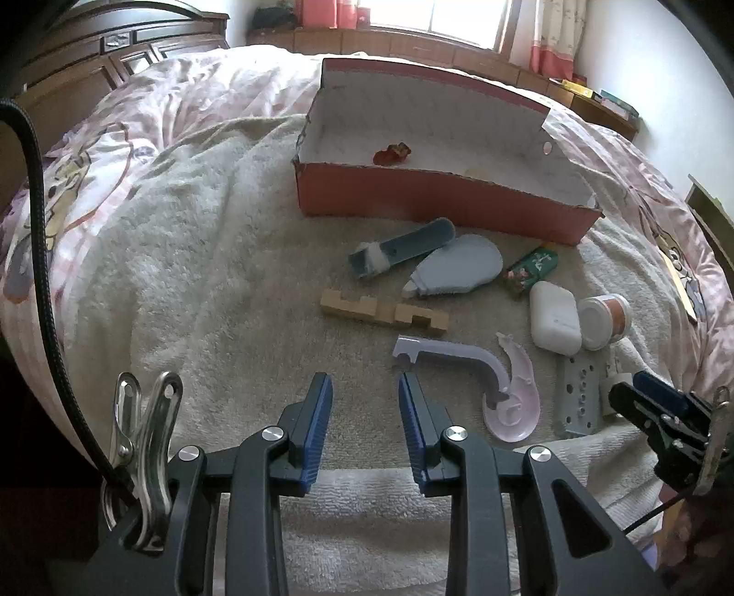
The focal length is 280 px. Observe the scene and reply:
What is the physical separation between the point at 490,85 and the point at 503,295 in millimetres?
247

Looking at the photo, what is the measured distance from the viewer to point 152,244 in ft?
0.542

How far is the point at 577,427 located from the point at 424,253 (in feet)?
0.547

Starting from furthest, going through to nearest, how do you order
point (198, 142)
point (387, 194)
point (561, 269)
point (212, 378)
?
point (198, 142)
point (561, 269)
point (387, 194)
point (212, 378)

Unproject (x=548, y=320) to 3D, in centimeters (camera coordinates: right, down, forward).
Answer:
(12.1, 0.8, 16.1)

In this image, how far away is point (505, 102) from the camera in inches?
9.29

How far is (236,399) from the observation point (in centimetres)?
13.9

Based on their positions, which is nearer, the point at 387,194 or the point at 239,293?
the point at 239,293

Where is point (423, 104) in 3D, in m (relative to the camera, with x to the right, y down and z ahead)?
(0.064, -0.232, 0.256)

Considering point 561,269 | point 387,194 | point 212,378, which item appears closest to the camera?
point 212,378

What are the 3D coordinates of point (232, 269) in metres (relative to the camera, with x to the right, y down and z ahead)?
(-0.090, -0.026, 0.172)

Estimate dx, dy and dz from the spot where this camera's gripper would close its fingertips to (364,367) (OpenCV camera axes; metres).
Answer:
(-0.002, -0.002, 0.026)

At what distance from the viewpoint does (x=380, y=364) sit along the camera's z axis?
0.518ft

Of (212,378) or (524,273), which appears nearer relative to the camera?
(212,378)

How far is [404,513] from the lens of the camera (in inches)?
4.00

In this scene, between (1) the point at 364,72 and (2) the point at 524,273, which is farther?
(1) the point at 364,72

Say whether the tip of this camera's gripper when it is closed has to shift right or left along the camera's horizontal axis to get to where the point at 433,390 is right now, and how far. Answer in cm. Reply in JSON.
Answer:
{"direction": "right", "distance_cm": 3.8}

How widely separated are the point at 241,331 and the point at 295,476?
0.111 metres

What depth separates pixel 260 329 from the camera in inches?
6.30

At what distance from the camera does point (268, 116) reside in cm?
32.0

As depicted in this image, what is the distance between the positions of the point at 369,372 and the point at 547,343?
119 millimetres

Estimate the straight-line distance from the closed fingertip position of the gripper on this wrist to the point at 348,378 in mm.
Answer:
25

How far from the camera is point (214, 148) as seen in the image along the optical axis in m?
0.243

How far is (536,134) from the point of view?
0.264 metres

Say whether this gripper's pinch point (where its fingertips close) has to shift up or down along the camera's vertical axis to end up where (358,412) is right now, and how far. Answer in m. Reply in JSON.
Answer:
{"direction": "down", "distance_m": 0.021}

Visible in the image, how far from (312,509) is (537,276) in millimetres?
215

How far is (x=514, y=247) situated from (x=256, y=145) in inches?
11.10
